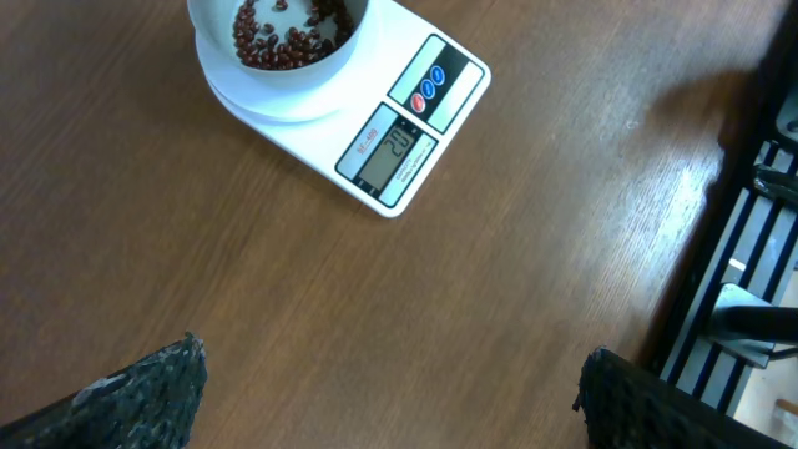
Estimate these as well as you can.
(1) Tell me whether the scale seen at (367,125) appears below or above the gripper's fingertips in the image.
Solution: above
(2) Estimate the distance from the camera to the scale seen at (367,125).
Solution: 32 cm
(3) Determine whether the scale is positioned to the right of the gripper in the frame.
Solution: no
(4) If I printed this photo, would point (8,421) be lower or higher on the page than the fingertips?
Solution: lower
